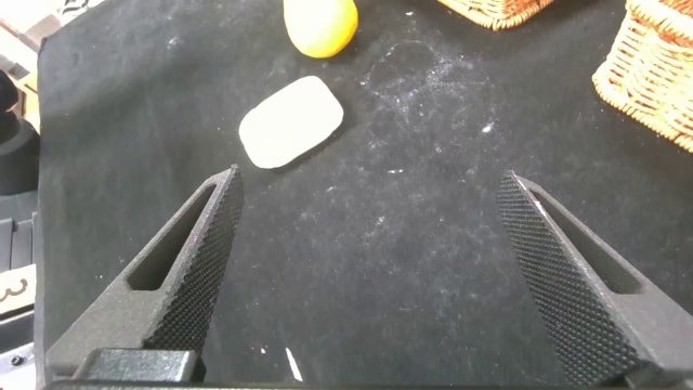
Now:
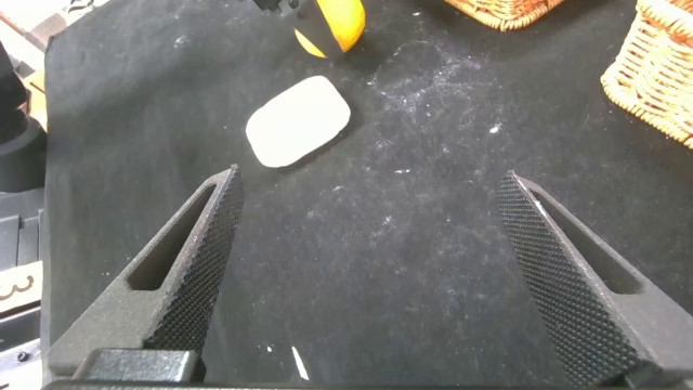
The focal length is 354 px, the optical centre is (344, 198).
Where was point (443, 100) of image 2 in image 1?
[436, 99]
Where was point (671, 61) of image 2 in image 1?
[661, 59]
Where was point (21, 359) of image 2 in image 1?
[15, 363]
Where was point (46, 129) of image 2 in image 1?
[38, 131]
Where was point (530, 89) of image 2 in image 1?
[522, 88]
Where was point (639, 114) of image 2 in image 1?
[630, 112]
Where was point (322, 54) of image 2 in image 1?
[314, 54]
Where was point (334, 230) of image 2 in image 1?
[327, 230]
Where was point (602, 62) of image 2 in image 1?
[593, 61]
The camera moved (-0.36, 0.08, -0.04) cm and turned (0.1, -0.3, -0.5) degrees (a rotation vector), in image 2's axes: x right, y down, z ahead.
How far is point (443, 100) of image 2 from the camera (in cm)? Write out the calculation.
Match in image 1: (436, 99)
Lens distortion: small
Without the rotation = (436, 99) rotated by (-0.1, 0.3, 0.5) degrees = (439, 100)
Disparity in x = 439 − 443 = -4 px, too small to triangulate
Depth ≈ 28.4 cm
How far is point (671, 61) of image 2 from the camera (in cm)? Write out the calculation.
Match in image 1: (661, 59)
Lens distortion: small
Without the rotation = (661, 59) rotated by (-0.1, 0.3, 0.5) degrees = (665, 62)
Disparity in x = 665 − 671 = -6 px, too small to triangulate
Depth ≈ 19.3 cm
